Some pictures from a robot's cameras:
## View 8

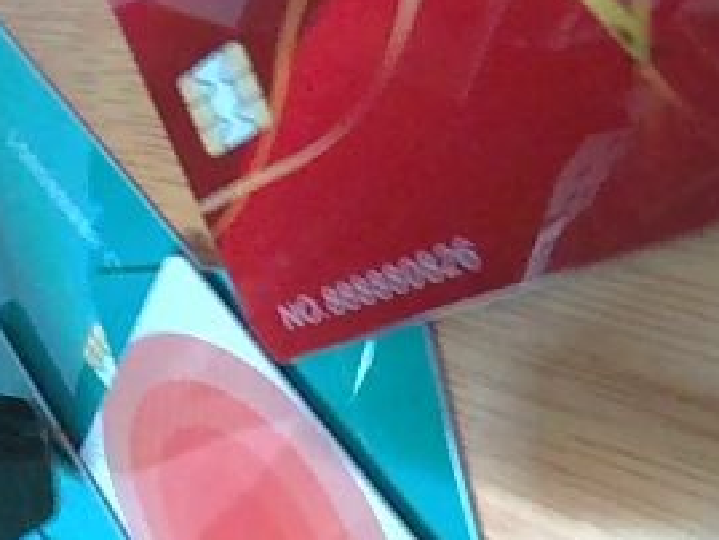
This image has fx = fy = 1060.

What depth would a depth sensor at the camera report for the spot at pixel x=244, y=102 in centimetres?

10.3

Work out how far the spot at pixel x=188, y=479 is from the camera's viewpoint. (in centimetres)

13.3

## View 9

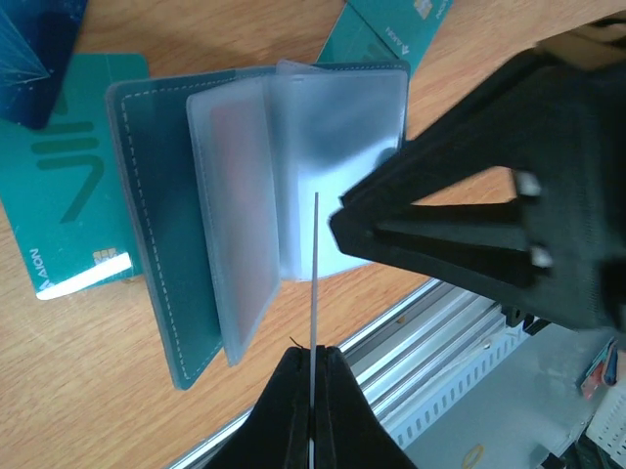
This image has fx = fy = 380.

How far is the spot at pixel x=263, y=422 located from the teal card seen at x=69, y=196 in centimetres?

11.9

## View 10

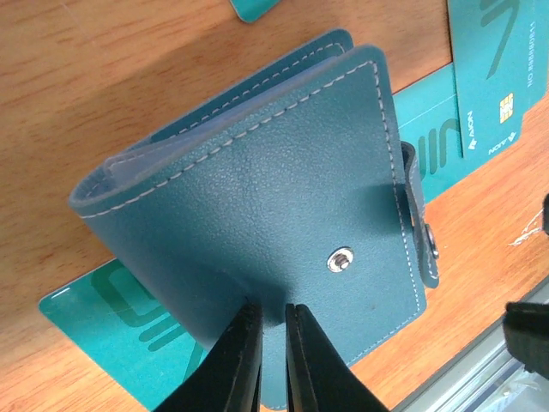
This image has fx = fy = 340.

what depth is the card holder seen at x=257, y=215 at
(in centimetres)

7.7

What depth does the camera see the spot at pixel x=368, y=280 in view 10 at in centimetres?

10.5

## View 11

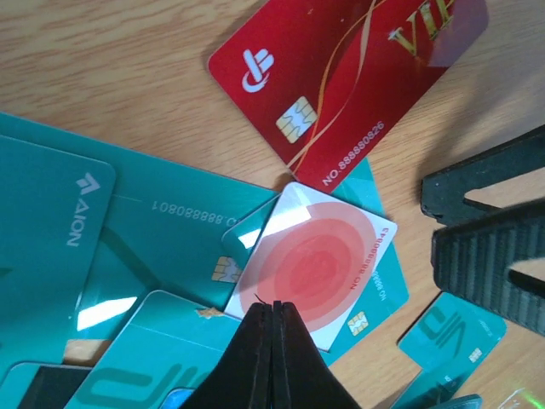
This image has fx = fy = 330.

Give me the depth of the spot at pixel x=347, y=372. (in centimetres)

14.9

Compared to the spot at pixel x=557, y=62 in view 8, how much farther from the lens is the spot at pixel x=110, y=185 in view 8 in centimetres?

4.6

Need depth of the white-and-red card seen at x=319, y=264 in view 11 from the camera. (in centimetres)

11.5

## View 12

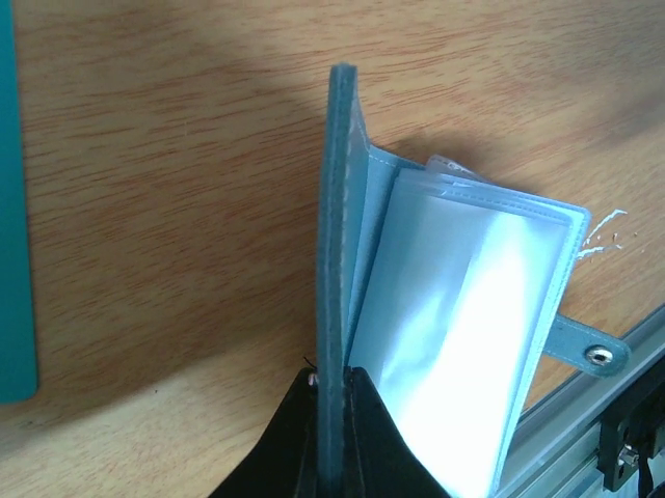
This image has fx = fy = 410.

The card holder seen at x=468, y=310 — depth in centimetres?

11.4

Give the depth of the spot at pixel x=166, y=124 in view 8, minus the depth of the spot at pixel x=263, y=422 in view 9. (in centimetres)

5.2

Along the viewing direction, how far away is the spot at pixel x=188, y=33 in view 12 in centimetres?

8.7

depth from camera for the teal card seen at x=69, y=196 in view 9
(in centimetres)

13.7

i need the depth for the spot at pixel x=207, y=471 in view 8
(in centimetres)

12.9

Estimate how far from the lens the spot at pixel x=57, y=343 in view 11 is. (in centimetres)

8.6

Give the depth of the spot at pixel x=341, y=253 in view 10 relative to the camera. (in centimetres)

9.5

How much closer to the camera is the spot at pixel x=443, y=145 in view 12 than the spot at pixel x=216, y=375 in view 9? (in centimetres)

7.3

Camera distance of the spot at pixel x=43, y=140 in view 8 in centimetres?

13.2

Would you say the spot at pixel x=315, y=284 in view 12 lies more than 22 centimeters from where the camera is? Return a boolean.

false

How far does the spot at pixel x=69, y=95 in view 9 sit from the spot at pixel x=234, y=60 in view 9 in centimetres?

6.0

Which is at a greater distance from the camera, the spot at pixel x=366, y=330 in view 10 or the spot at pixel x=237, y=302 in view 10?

spot at pixel x=366, y=330 in view 10

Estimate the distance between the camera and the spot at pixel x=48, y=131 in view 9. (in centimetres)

12.7

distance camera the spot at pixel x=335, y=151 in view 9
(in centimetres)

16.6

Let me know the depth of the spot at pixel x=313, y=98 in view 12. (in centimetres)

10.5

